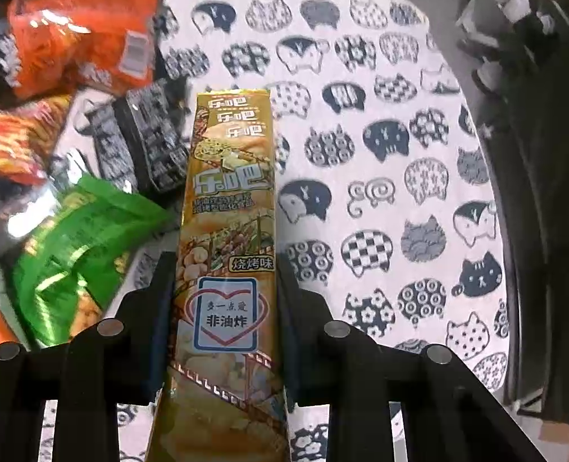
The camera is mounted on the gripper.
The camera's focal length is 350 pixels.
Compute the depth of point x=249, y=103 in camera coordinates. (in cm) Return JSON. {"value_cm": 14.8}
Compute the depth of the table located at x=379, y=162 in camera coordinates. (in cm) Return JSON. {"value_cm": 26.9}
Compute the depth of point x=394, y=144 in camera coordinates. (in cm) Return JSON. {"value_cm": 27.3}
